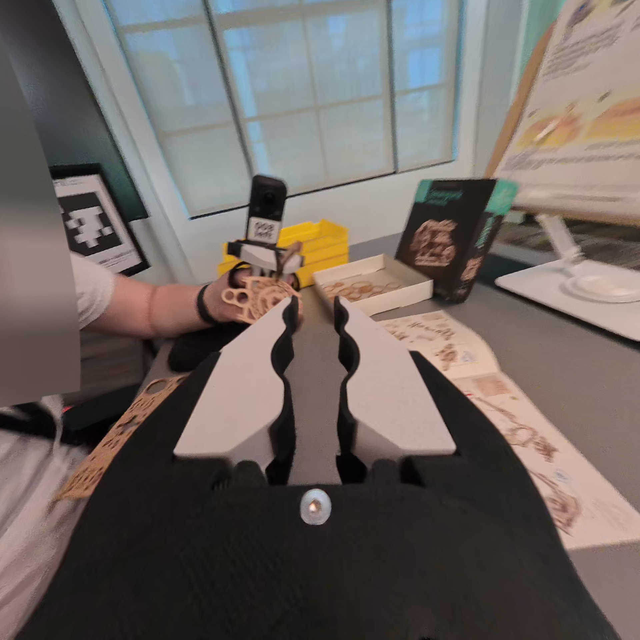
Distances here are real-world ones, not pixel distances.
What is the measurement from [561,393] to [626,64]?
1.138 feet

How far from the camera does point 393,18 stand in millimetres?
2413

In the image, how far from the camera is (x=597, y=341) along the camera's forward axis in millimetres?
306

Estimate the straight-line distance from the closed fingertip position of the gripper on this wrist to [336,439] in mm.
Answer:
168

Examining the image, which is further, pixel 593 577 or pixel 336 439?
pixel 336 439

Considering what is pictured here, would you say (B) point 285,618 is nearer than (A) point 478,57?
Yes

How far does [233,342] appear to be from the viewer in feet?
0.325

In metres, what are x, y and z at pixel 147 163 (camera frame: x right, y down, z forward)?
(-1.528, -1.389, 2.378)

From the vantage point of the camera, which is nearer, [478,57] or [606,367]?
[606,367]

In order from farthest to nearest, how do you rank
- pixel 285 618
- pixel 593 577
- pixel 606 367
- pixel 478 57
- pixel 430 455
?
pixel 478 57
pixel 606 367
pixel 593 577
pixel 430 455
pixel 285 618

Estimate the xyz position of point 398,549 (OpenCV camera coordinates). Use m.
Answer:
(0.013, 0.038, 0.045)

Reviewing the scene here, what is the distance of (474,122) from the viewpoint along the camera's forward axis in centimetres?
289.4

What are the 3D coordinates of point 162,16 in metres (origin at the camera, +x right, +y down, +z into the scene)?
(-1.218, -2.348, 2.077)

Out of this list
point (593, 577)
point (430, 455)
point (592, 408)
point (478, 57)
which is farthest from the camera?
point (478, 57)

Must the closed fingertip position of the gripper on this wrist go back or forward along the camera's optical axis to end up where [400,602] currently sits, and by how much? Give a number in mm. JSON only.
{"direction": "back", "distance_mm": 114}

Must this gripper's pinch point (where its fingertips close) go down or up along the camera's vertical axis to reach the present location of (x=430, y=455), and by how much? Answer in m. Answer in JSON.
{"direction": "down", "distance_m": 0.045}

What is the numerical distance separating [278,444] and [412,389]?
1.64 inches

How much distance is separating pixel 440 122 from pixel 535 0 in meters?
1.034

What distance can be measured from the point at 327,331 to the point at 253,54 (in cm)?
300.9

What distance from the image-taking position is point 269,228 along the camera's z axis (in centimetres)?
36.1

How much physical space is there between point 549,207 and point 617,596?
1.191ft

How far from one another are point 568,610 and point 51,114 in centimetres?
171.8

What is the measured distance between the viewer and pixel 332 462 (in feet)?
0.789

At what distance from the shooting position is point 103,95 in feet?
6.810

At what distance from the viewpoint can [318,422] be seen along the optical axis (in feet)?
0.923

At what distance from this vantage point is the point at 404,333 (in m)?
0.370

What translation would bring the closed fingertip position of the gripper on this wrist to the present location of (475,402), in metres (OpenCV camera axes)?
(0.155, 0.094, 0.112)
